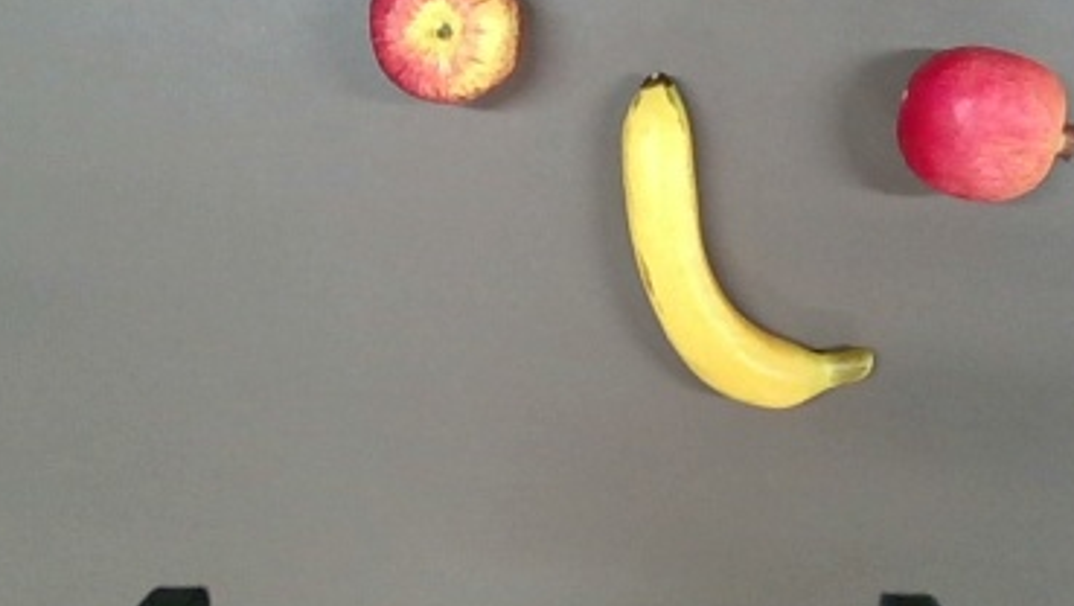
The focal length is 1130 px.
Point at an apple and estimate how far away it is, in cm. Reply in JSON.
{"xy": [446, 16], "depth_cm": 52.9}
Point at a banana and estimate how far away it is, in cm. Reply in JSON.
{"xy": [743, 359], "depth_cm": 57.5}
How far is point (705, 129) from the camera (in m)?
0.595
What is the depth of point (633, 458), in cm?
62.4
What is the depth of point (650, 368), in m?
0.616
